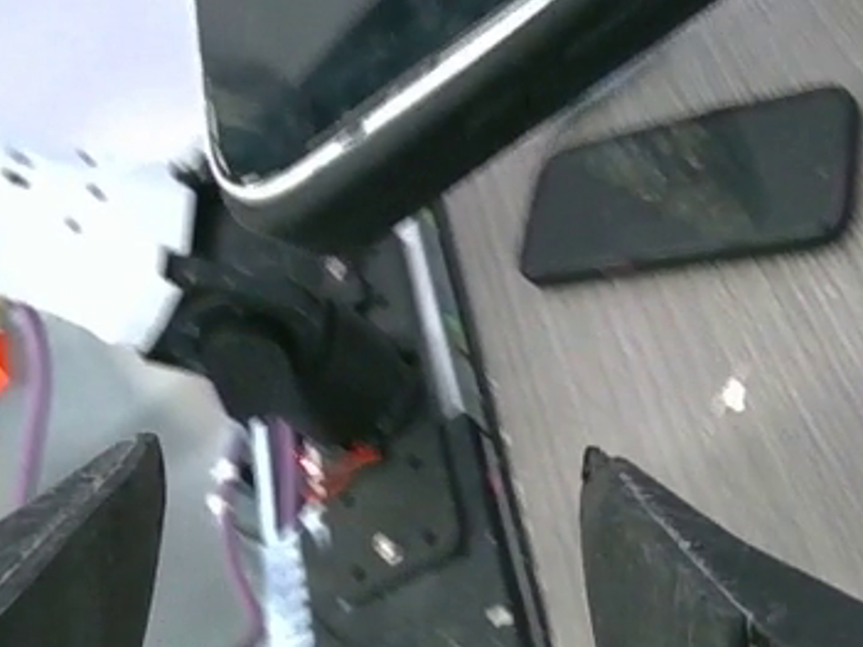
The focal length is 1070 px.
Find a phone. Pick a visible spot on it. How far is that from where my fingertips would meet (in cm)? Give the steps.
Where the fingertips would meet: pixel (365, 471), depth ≈ 14.9 cm
Phone: pixel (716, 185), depth ≈ 45.0 cm
Forward = object depth - fingertip depth = 45.0 - 14.9 = 30.1 cm
Right of the fingertips ≈ 14.2 cm
Down from the fingertips ≈ -8.7 cm
Straight-line distance = √(forward² + right² + down²) = √(30.1² + 14.2² + (-8.7)²) = 34.4 cm
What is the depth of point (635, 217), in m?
0.47
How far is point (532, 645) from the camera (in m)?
0.42
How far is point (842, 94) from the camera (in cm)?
43.2
